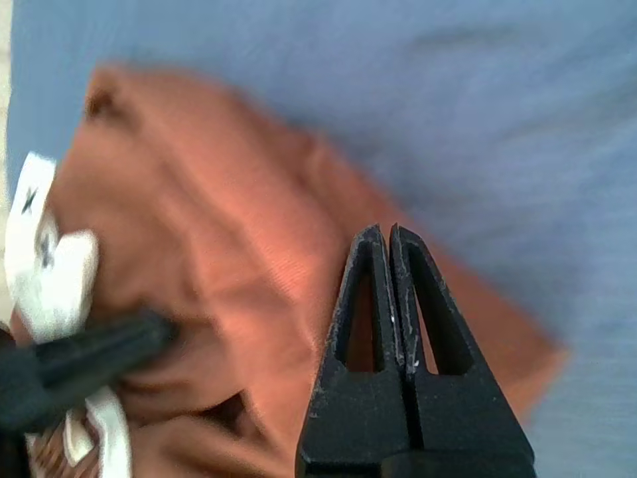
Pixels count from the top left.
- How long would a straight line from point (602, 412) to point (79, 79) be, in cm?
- ~29.1 centimetres
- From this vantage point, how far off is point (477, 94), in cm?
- ~15.0 centimetres
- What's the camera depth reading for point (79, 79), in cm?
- ~24.1 centimetres
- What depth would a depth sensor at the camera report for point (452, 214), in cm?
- ~16.3 centimetres
